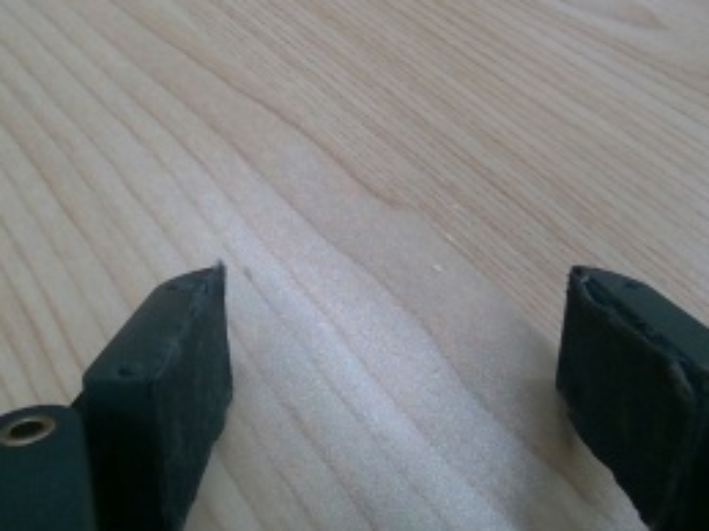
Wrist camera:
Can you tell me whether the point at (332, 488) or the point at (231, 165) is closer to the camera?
the point at (332, 488)
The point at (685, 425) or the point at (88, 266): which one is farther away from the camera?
the point at (88, 266)
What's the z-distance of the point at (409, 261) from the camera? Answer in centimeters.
about 12.1 cm
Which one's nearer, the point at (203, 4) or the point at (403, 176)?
the point at (403, 176)
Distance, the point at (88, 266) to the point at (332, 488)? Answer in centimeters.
about 6.6 cm
